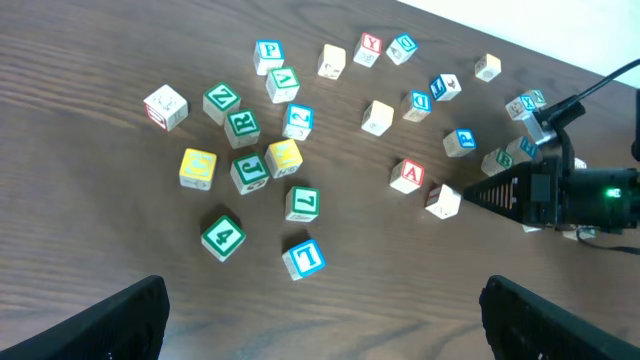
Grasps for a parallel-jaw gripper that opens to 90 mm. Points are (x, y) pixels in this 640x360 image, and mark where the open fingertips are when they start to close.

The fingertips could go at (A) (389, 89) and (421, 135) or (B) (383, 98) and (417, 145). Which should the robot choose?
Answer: A

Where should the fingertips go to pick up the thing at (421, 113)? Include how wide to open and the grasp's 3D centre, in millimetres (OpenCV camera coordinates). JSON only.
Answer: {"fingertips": [[389, 98], [431, 125]], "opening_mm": 75, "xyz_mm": [130, -101, 478]}

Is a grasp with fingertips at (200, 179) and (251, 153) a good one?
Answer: No

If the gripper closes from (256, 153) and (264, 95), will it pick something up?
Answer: No

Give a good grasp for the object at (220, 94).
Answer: [[206, 137], [257, 109]]

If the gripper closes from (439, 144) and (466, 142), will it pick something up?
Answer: Yes

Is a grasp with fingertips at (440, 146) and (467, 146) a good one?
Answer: Yes

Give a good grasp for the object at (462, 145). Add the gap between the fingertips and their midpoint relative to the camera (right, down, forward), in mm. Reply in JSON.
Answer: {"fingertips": [[439, 141], [467, 157]], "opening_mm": 50, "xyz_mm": [194, -46, 479]}

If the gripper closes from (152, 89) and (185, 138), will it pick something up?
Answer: Yes

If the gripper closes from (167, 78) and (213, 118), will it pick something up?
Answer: No

